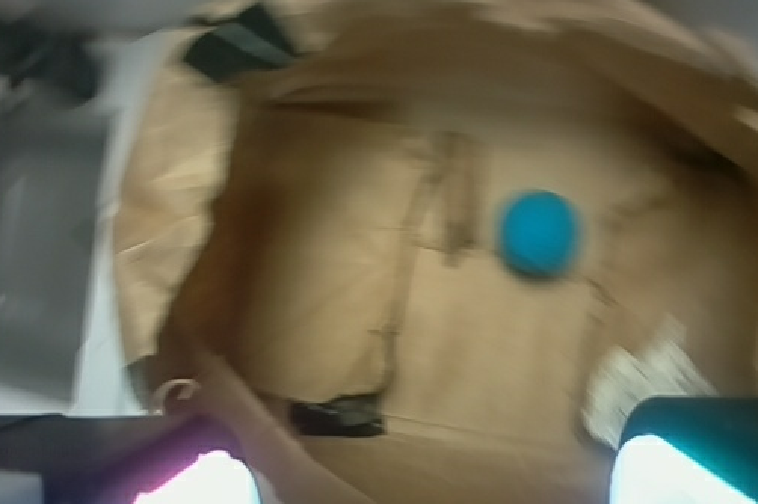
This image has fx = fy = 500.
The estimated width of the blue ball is 38 mm.
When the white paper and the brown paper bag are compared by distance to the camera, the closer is the brown paper bag.
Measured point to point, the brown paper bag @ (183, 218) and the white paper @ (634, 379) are 217 mm apart.
